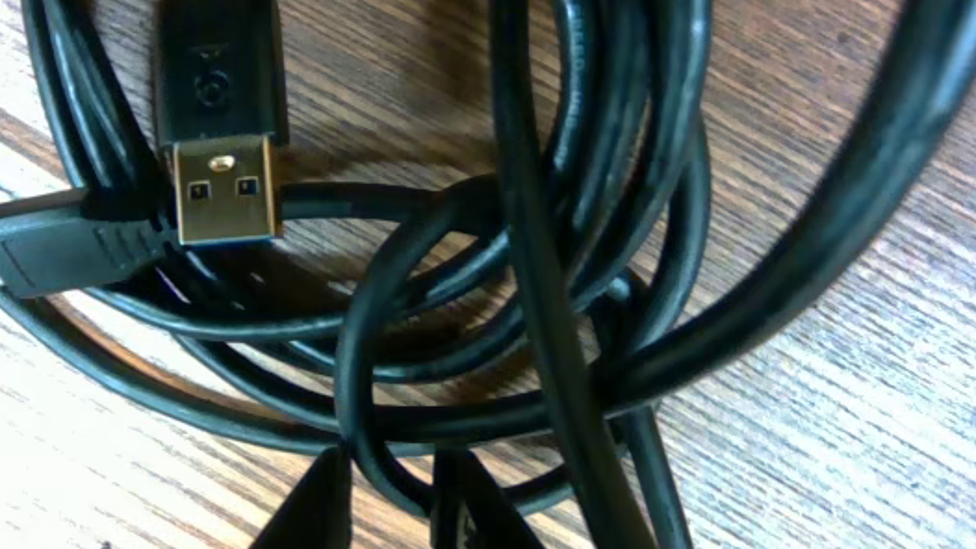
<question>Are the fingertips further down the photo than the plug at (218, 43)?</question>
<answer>Yes</answer>
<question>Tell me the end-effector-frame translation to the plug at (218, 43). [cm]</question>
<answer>Left by 2.9 cm; up by 6.2 cm; forward by 2.7 cm</answer>
